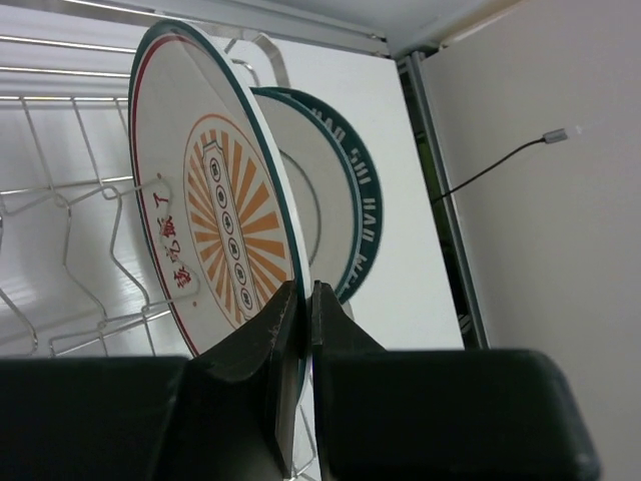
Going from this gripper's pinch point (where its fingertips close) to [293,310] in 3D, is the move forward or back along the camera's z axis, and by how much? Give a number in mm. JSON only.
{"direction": "back", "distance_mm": 32}

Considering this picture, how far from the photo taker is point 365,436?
0.03 meters

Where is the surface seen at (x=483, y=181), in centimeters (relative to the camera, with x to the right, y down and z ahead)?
(32.6, -12.1, 80.2)

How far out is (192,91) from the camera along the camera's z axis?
16.9 centimetres

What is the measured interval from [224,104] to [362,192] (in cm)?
13.0

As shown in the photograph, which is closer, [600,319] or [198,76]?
[198,76]

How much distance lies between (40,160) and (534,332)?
2.788 feet

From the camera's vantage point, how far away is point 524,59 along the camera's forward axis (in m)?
0.71

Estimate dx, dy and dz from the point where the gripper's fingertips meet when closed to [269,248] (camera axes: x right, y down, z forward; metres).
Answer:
(-0.015, -0.016, 0.011)

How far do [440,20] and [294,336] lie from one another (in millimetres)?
796

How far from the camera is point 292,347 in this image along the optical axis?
0.11 metres

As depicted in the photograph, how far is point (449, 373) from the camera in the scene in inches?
1.28

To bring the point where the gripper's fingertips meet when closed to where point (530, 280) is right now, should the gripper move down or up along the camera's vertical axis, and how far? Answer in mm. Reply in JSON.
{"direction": "down", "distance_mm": 59}

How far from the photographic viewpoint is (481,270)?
0.84 m

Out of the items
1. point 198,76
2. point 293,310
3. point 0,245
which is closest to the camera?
point 293,310

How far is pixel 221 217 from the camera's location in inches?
7.29

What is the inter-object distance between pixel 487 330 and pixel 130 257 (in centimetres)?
77.1

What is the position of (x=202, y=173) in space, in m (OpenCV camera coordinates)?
(-0.058, -0.032, 0.187)

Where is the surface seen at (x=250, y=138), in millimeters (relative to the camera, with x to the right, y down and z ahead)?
(-27, -38, 145)

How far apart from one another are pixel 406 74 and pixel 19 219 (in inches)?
30.87

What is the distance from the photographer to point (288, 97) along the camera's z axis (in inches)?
10.13

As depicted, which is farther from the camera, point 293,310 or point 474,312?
point 474,312

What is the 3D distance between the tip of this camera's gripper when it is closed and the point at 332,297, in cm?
2.7

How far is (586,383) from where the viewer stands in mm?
748

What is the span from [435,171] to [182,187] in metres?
0.72

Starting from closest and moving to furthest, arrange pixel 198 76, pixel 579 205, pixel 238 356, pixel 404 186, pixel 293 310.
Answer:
pixel 238 356 → pixel 293 310 → pixel 198 76 → pixel 404 186 → pixel 579 205
